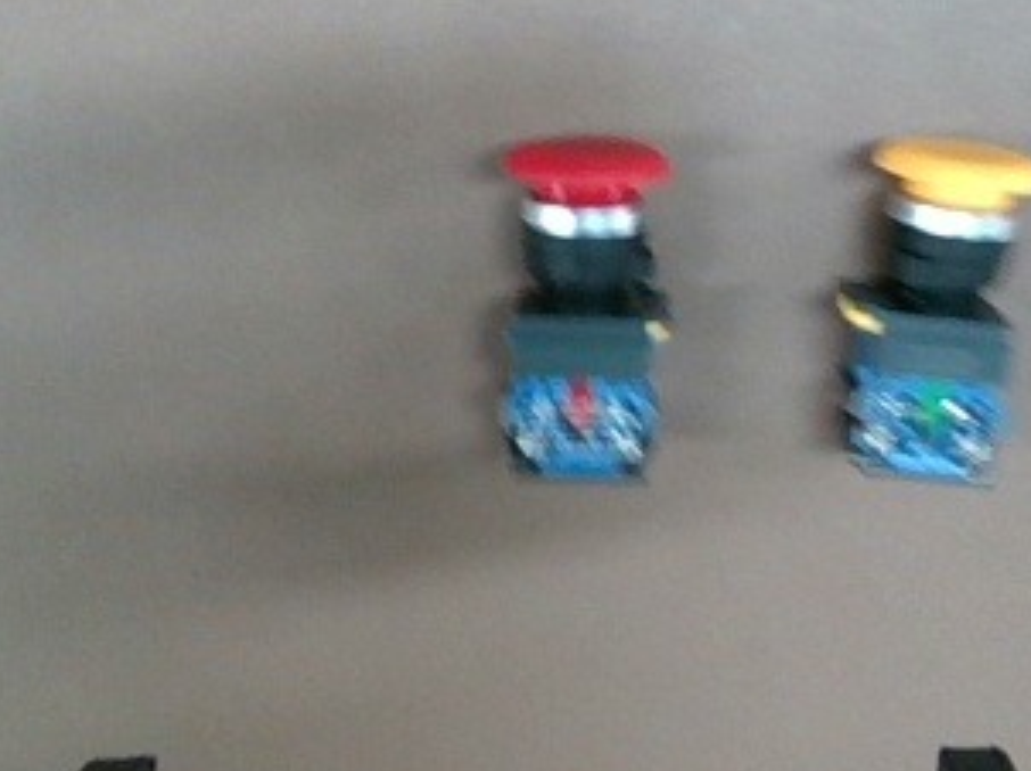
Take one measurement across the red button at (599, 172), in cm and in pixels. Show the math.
True size ≈ 3.7 cm
Edge pixels: (506, 172), (670, 172)
Apparent size = 670 - 506 = 164 px
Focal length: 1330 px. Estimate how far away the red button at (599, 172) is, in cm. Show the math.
Depth = focal length × true size / apparent size = 1330 × 3.7 / 164 = 30.0 cm
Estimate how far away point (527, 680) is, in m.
0.354
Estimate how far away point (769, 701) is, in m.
0.356
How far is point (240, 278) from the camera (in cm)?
32.9
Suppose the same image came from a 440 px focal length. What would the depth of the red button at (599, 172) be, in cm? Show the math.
Depth = focal length × true size / apparent size = 440 × 3.7 / 164 = 9.9 cm
